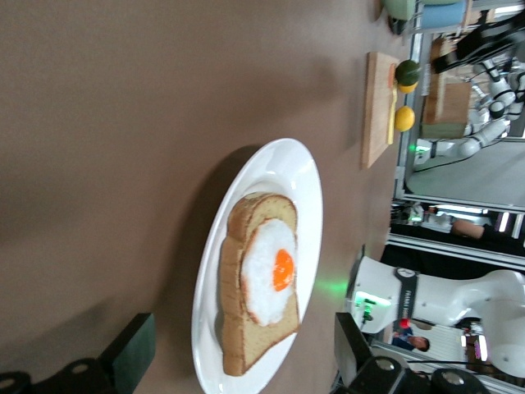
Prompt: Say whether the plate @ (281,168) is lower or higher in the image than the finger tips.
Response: higher

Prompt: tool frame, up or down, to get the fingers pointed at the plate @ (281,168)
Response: up

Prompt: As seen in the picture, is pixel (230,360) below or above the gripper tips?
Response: below

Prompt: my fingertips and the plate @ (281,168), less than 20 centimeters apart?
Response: yes

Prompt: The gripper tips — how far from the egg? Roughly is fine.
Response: about 9 centimeters

